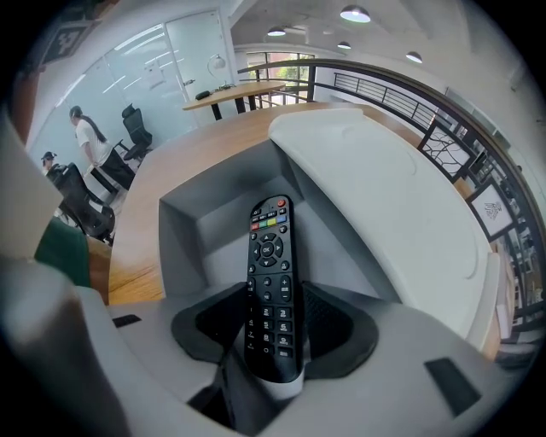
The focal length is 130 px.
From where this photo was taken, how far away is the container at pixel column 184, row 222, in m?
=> 0.13 meters
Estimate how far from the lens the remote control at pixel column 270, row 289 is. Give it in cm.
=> 9 centimeters
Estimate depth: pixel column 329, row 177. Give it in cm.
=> 8 centimeters
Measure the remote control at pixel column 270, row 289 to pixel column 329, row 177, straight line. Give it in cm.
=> 9 centimeters
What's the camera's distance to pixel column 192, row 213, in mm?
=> 134 millimeters
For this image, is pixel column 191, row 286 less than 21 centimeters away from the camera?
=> yes
